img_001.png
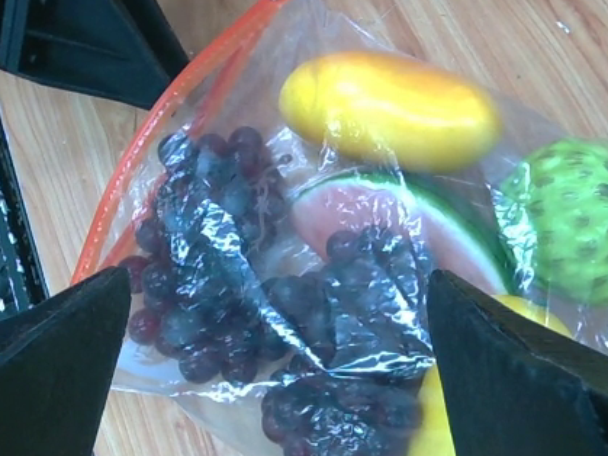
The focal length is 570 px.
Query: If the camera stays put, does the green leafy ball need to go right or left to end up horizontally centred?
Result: left
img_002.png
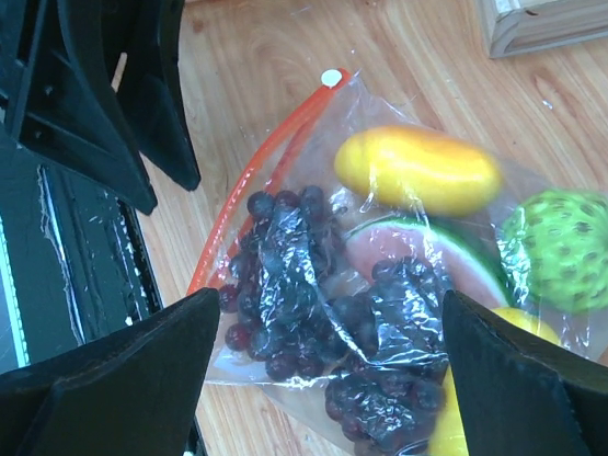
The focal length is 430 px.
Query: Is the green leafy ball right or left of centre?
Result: right
